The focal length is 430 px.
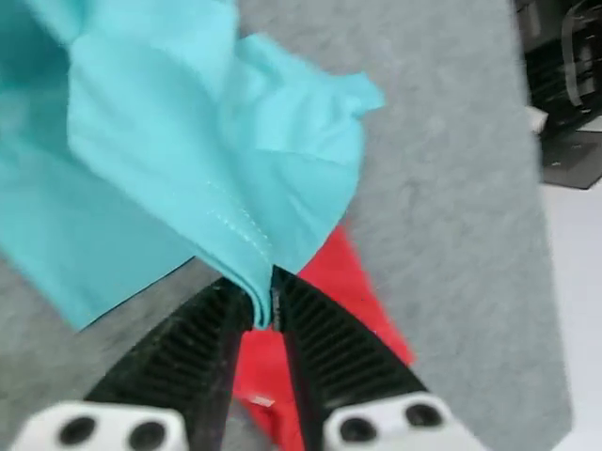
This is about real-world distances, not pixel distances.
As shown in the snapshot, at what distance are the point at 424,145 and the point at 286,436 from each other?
0.259 m

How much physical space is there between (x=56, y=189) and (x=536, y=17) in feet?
5.205

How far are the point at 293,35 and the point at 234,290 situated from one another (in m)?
0.236

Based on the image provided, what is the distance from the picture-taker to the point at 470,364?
450 millimetres

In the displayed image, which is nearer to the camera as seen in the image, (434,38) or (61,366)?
(61,366)

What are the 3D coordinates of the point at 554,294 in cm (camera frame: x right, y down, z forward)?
(29.5, 8.5, 48.9)

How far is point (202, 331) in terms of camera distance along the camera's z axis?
10.2 cm

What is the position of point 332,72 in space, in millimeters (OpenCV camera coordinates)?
(28, -110, 319)

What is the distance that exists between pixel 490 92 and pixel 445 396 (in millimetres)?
304

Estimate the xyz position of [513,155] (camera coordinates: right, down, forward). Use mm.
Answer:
(210, -62, 415)

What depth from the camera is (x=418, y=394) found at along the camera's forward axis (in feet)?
0.265

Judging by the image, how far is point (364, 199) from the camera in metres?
0.353

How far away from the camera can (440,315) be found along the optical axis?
41.7 centimetres

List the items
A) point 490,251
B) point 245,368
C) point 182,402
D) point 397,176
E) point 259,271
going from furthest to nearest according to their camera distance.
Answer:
point 490,251
point 397,176
point 245,368
point 259,271
point 182,402

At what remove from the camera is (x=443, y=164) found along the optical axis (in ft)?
1.251

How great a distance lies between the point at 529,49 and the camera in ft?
4.577

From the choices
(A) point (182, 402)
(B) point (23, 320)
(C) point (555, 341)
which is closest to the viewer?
(A) point (182, 402)

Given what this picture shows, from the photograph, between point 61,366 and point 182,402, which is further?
point 61,366

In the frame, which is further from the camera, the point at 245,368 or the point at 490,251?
the point at 490,251

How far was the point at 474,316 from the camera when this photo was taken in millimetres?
438

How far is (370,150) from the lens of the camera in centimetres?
34.6

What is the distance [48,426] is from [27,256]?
0.223 meters

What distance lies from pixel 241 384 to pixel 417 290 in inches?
7.29
